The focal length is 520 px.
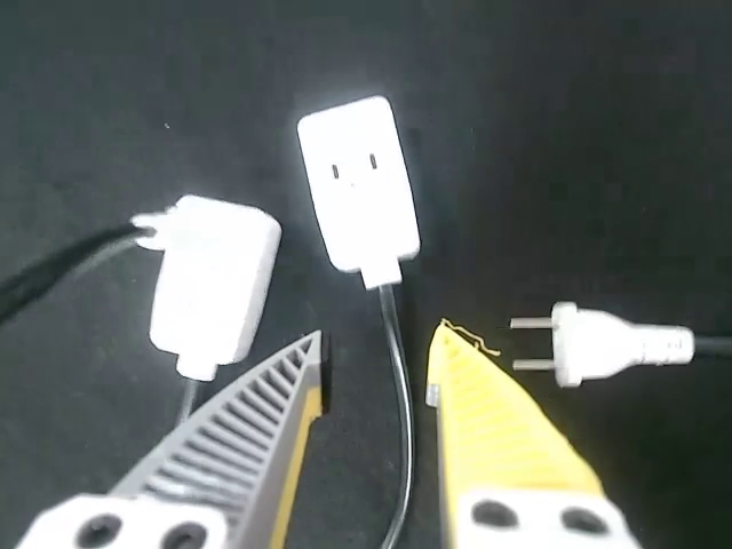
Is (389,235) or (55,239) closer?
(389,235)

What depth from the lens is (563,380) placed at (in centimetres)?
17.0

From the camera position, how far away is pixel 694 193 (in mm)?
188

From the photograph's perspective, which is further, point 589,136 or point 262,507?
point 589,136

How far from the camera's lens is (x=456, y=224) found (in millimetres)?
189

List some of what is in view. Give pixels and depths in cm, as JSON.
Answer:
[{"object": "loose white two-prong plug", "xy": [595, 344], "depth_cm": 16.7}]

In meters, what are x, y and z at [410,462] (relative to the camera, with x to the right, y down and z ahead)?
(0.015, 0.062, 0.171)

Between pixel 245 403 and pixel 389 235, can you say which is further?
pixel 389 235

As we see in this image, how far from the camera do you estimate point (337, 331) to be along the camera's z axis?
18.0 centimetres

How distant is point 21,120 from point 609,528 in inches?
8.95

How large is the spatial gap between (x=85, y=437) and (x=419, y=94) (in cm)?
17.0

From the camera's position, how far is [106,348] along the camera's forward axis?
0.176 meters

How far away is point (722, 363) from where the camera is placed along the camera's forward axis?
180 millimetres

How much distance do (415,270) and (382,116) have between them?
5.5 cm

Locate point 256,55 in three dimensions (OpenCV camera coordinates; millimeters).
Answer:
(-41, -85, 200)

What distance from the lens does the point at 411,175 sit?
0.190 meters

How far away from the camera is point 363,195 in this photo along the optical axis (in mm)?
162

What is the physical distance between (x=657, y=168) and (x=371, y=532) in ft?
0.532
